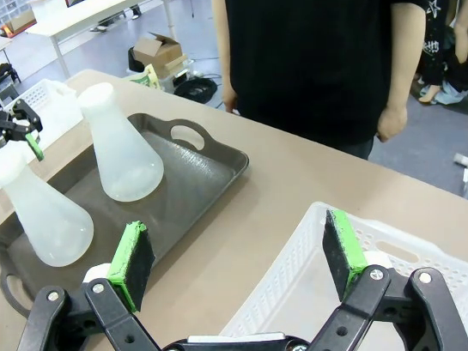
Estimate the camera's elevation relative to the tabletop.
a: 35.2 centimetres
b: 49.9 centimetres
a
